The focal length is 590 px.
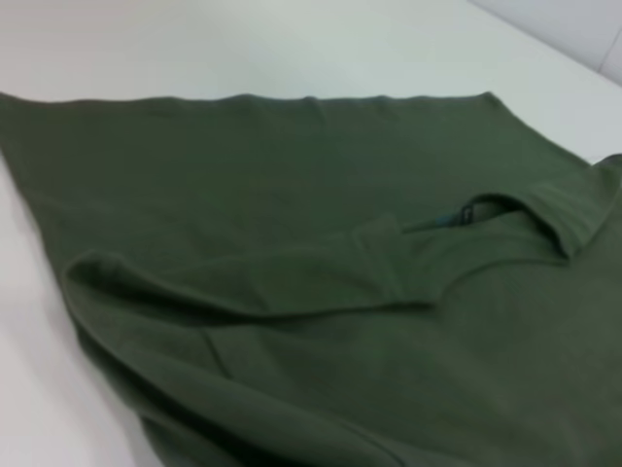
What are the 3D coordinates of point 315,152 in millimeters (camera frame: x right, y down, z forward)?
(9, -68, 474)

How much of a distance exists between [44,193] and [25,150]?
48mm

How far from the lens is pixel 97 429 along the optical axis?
9.46 inches

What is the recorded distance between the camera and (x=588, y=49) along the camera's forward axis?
932mm

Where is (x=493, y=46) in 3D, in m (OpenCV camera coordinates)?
(0.278, -0.281, 0.880)

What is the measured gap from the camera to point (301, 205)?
0.406 meters

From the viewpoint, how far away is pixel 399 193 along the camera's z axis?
45.6 cm

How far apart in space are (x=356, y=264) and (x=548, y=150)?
1.088ft

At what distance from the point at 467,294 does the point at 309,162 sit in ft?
0.530

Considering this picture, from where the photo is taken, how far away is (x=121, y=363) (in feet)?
0.873

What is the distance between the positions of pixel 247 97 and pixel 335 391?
318 mm

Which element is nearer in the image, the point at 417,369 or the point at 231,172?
the point at 417,369

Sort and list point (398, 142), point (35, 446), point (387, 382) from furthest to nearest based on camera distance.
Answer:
point (398, 142), point (387, 382), point (35, 446)

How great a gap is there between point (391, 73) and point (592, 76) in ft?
1.322

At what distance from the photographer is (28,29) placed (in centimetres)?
52.3

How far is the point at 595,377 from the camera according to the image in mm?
338

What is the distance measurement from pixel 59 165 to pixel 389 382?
241 millimetres

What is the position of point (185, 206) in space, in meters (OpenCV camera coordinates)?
(-0.075, -0.019, 0.372)

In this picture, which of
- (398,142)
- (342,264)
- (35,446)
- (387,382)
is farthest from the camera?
(398,142)

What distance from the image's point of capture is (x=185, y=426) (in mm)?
250

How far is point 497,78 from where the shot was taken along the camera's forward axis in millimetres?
761

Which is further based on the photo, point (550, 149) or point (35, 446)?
point (550, 149)
